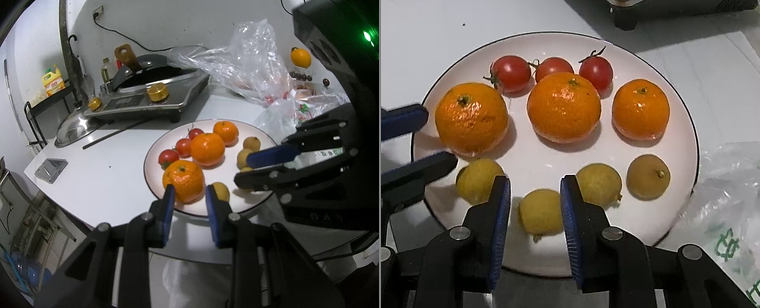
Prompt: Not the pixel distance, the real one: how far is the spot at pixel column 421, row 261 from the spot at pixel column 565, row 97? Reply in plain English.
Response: The segment joining the spot at pixel column 421, row 261 and the spot at pixel column 565, row 97 has a length of 110 millimeters.

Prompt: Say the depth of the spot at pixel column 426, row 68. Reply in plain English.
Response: The range from the camera to the spot at pixel column 426, row 68 is 206 millimeters.

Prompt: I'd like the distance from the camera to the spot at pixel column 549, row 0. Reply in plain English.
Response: From the look of it, the spot at pixel column 549, row 0 is 285 millimeters from the camera.

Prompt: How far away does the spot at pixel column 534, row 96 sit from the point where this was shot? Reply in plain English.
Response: From the viewpoint of this photo, the spot at pixel column 534, row 96 is 153 millimeters away.

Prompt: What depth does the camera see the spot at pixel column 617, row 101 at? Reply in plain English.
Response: The camera depth at the spot at pixel column 617, row 101 is 166 millimeters.

